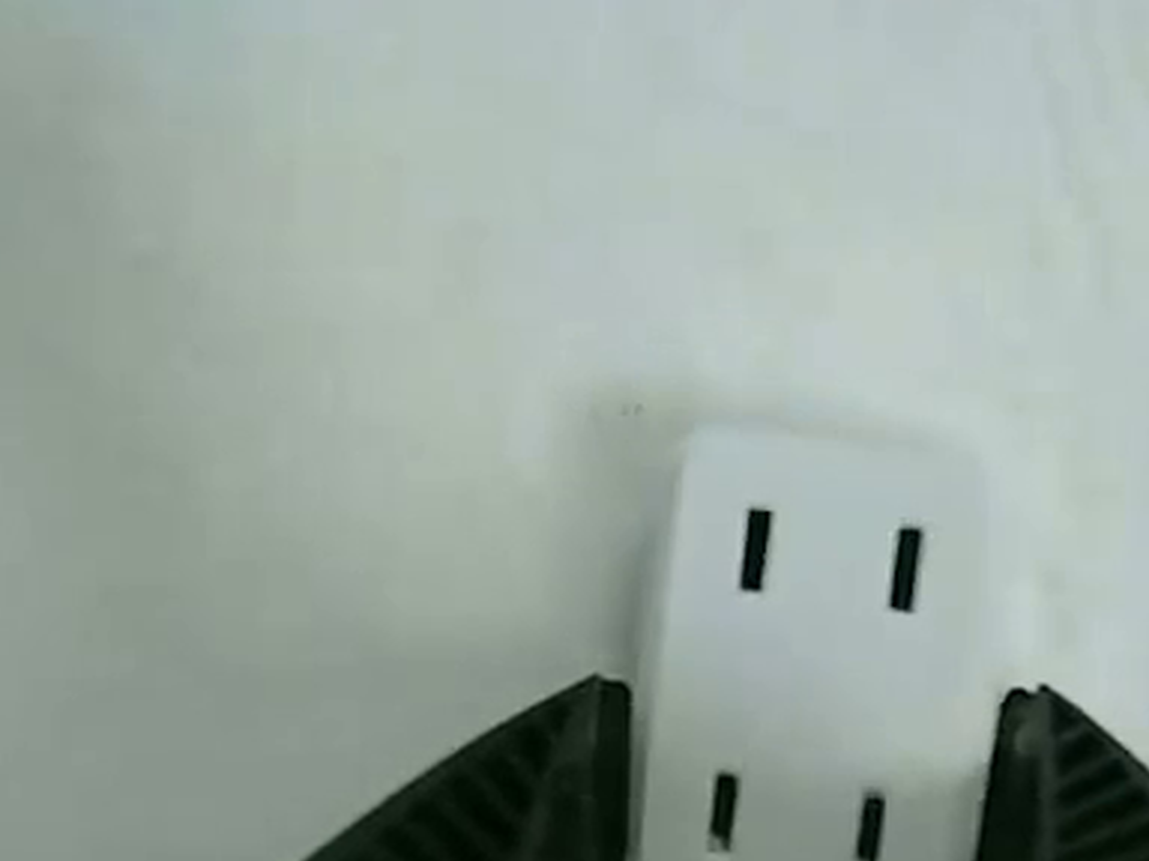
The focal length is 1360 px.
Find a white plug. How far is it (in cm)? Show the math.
Location: (818, 695)
Endpoints: (639, 736), (984, 777)
Apparent size = sqrt((984 - 639)^2 + (777 - 736)^2) = 347 px
Actual size ≈ 3.2 cm
Depth = focal length * actual size / apparent size = 1360 * 3.2 / 347 = 12.5 cm
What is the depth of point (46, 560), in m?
0.158
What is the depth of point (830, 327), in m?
0.142
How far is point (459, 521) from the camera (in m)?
0.153
